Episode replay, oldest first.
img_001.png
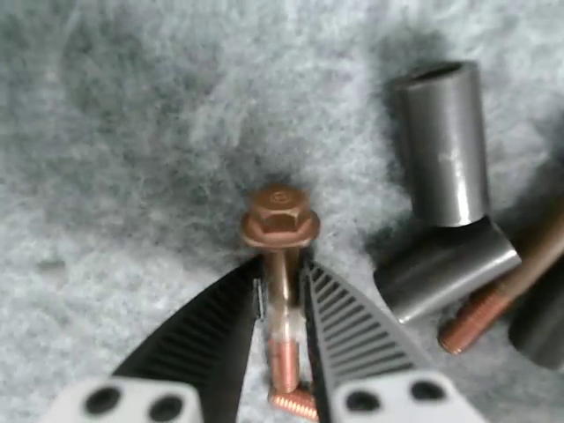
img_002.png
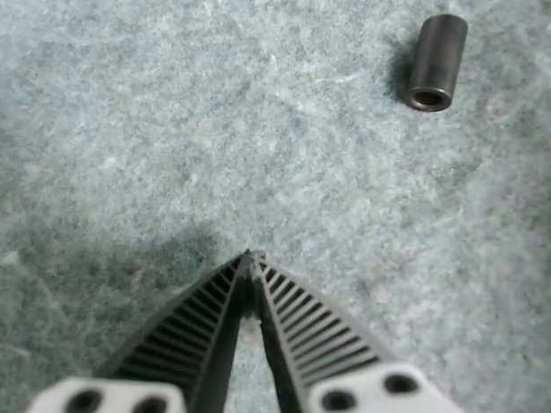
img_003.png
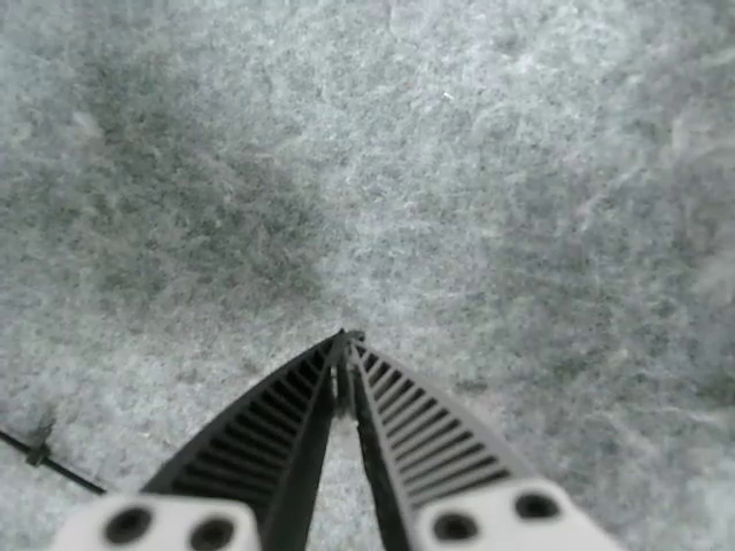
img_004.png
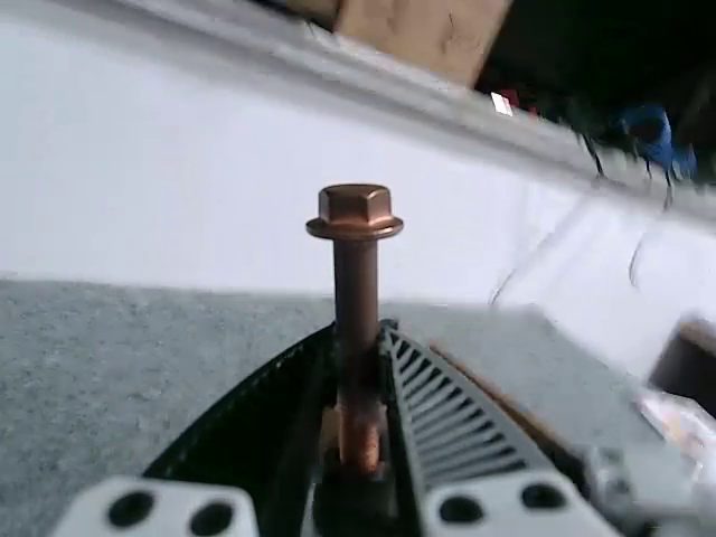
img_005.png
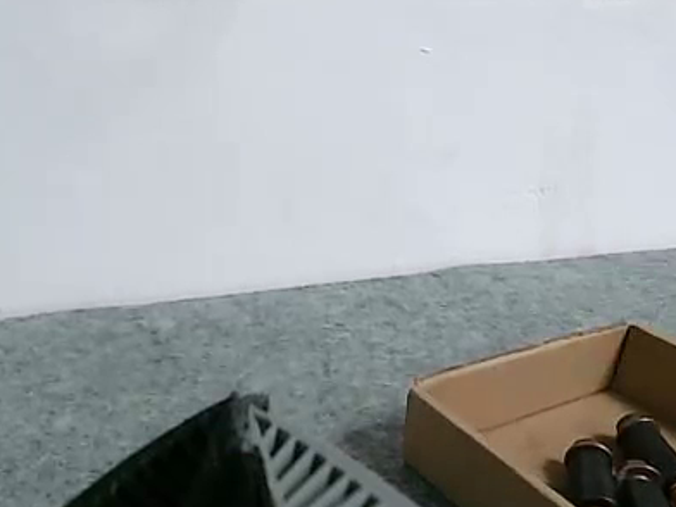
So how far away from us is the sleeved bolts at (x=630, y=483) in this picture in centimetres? Somewhere near 33.9 centimetres.
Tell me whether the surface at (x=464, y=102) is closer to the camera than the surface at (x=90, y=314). no
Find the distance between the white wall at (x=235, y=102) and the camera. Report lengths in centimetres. I'd say 46.4 centimetres.
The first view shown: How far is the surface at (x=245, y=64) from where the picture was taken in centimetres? About 8.8 centimetres.
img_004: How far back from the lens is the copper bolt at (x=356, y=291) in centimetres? 12.1 centimetres from the camera.
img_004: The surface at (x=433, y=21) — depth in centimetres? 51.2 centimetres, roughly.
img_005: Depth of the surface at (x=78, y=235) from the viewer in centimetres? 45.2 centimetres, roughly.
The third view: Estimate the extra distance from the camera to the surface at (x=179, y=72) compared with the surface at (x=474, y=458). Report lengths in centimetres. Around 6.5 centimetres deeper.
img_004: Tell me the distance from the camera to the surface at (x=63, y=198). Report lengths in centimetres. Roughly 40.6 centimetres from the viewpoint.
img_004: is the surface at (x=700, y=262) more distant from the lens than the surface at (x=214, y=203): yes
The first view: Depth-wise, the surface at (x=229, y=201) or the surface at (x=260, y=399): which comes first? the surface at (x=229, y=201)
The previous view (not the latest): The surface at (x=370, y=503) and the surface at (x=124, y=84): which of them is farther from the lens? My answer is the surface at (x=124, y=84).
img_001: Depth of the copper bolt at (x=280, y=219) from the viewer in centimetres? Around 10.0 centimetres.
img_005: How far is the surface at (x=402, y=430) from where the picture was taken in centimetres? The surface at (x=402, y=430) sits about 38.3 centimetres away.
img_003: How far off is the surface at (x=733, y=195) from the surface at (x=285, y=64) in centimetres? Around 13.7 centimetres, point to point.
